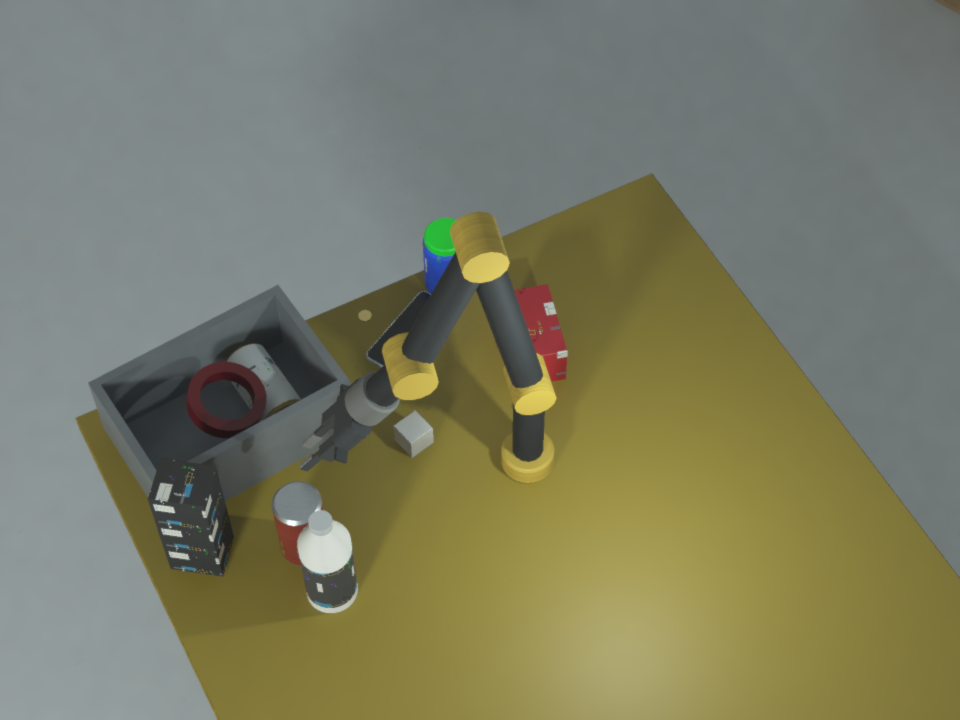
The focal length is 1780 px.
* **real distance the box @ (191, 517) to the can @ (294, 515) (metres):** 0.13
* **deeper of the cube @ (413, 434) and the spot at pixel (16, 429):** spot at pixel (16, 429)
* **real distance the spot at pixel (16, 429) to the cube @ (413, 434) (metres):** 1.24
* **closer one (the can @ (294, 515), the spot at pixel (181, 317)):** can @ (294, 515)
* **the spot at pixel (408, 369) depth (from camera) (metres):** 2.11
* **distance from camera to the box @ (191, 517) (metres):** 2.27
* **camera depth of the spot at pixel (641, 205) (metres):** 2.75
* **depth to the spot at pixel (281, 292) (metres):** 2.52
